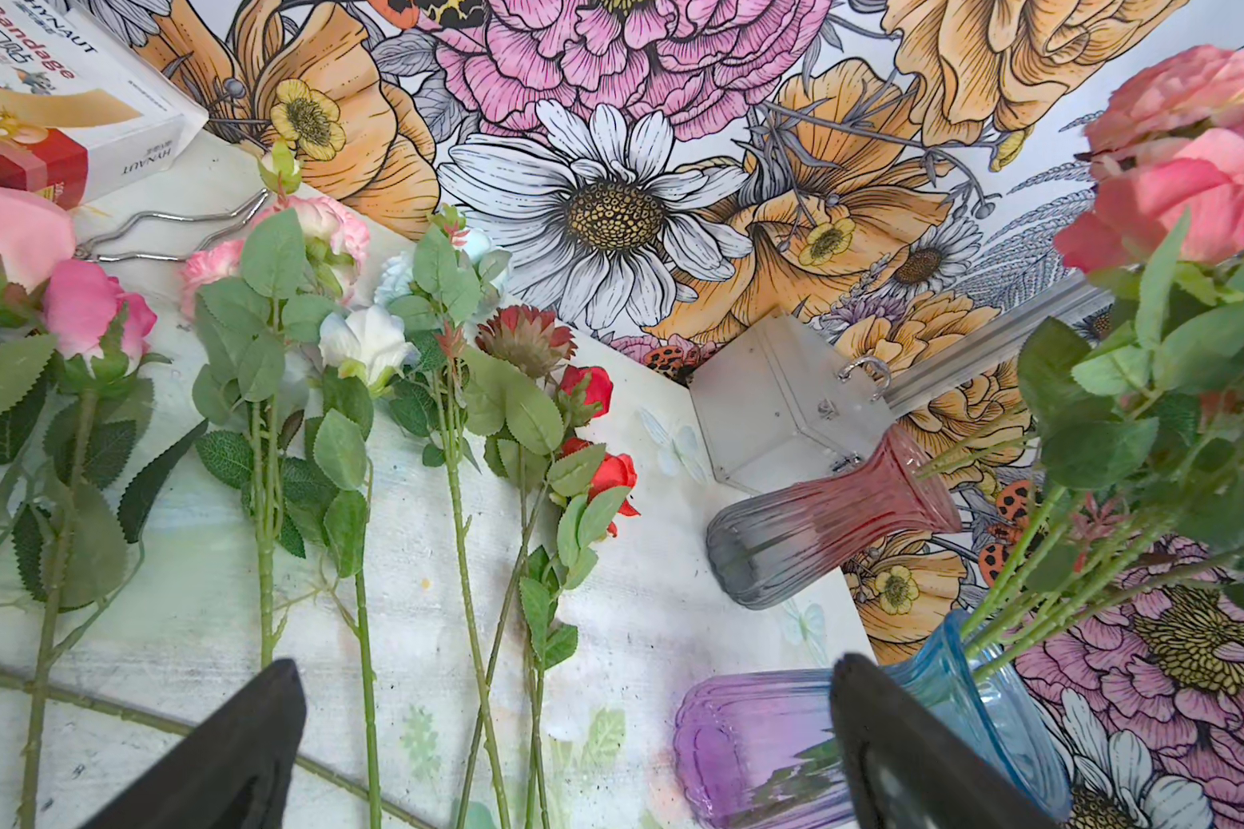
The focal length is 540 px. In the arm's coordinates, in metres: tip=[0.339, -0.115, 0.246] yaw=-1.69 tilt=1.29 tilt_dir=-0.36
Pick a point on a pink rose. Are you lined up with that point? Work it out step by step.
Pink rose: at (1206, 84)
Spot straight below the gripper: (219, 817)
Gap right in the image ≈ 0.264 m
Gap up in the image ≈ 0.275 m
Image right, in the arm's axes = (cos(yaw), sin(yaw)) = (cos(-1.69), sin(-1.69)) = (-0.119, -0.993)
Image up, in the arm's axes = (-sin(yaw), cos(yaw)) = (0.993, -0.119)
Move = gap right · image right + gap up · image up = 0.264 · (-0.119, -0.993) + 0.275 · (0.993, -0.119) = (0.242, -0.295) m
Target = tip + move = (0.339, -0.115) + (0.242, -0.295) = (0.581, -0.410) m
Distance to move = √(0.242² + (-0.295)²) = 0.382 m
Lined up (within 0.02 m)? 0.382 ≥ 0.02, so no
